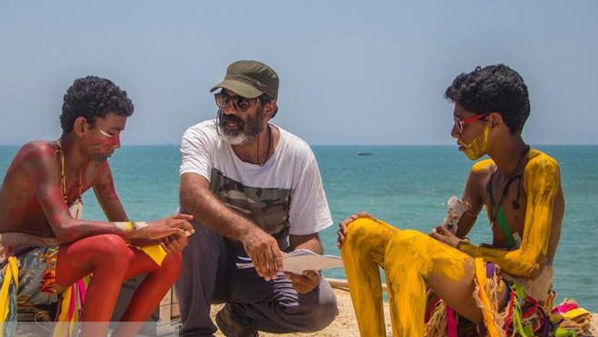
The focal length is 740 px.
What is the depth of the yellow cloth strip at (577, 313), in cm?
364.5
